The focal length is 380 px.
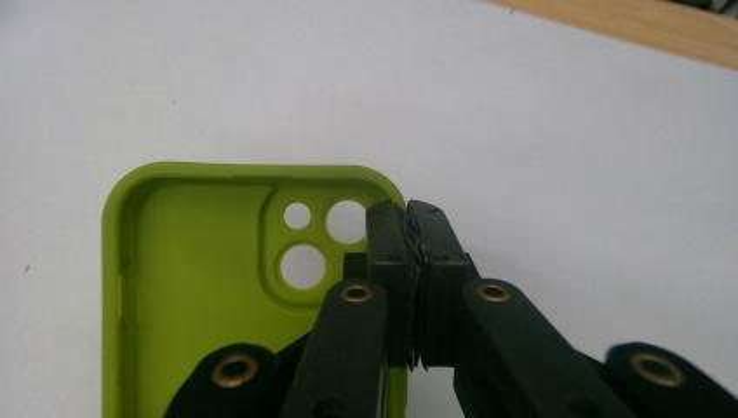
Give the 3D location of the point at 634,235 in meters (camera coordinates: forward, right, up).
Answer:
(0.191, 0.135, -0.014)

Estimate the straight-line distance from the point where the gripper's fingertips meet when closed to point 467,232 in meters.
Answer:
0.09

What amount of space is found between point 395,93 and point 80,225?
0.19m

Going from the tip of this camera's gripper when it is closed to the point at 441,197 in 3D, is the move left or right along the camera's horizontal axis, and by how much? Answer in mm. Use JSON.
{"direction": "right", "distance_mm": 30}

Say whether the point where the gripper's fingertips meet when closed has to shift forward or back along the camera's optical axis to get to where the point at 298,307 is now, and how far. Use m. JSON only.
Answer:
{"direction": "back", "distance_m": 0.022}

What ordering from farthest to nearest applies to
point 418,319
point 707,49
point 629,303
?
point 707,49
point 629,303
point 418,319

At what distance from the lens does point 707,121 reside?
0.741ft

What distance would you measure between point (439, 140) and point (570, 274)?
0.10 metres

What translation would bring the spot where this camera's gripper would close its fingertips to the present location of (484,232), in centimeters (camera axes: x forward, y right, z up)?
(7.9, 5.0, -0.5)

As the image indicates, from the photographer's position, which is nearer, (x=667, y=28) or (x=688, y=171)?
(x=688, y=171)

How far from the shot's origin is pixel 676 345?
166 millimetres

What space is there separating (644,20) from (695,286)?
231 mm

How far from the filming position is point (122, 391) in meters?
0.08

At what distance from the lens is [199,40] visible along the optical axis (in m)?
0.26

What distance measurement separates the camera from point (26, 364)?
0.525 ft

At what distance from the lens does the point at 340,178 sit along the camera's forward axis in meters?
0.09

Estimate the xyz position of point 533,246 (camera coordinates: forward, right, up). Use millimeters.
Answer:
(188, 82, -19)

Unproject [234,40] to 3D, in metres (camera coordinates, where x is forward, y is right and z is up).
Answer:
(0.258, -0.092, 0.115)

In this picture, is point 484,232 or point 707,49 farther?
point 707,49

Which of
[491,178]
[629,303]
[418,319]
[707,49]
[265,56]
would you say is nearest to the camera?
[418,319]

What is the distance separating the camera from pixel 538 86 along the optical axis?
239 mm

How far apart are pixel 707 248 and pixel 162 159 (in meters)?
0.29

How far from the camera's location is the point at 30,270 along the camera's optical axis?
0.589 feet

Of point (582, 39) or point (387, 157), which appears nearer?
point (387, 157)

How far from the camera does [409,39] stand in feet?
0.85

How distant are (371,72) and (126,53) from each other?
0.17 m

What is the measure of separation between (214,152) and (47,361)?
121 millimetres
